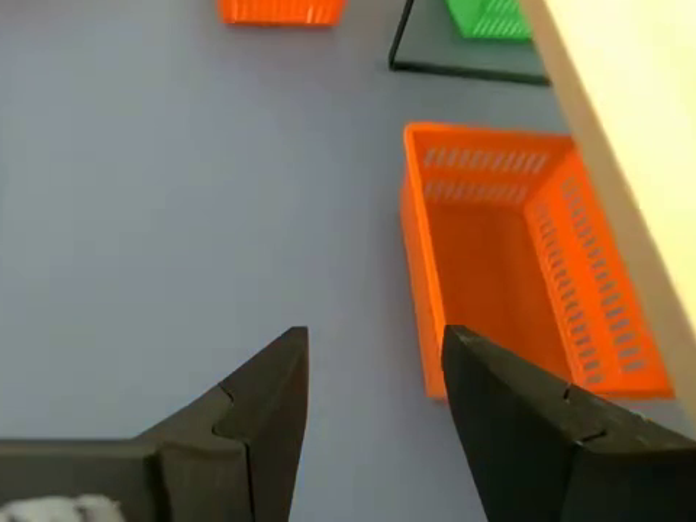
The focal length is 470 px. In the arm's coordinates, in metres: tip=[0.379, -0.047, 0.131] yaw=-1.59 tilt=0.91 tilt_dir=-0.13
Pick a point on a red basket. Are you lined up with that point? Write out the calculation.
Red basket: at (524, 248)
Going straight down, the gripper lands at: (309, 451)
Error right in the image: about 0.136 m
Error up in the image: about 0.125 m
Image right, in the arm's axes = (cos(yaw), sin(yaw)) = (cos(-1.59), sin(-1.59)) = (-0.019, -1.000)
Image up, in the arm's axes = (-sin(yaw), cos(yaw)) = (1.000, -0.019)
Move = error right * image right + error up * image up = 0.136 * (-0.019, -1.000) + 0.125 * (1.000, -0.019) = (0.122, -0.138) m
New position = tip + move = (0.379, -0.047) + (0.122, -0.138) = (0.501, -0.185) m
Length of the move = sqrt(0.122^2 + (-0.138)^2) = 0.184 m
Lined up (within 0.02 m)? 0.184 >= 0.02, so no
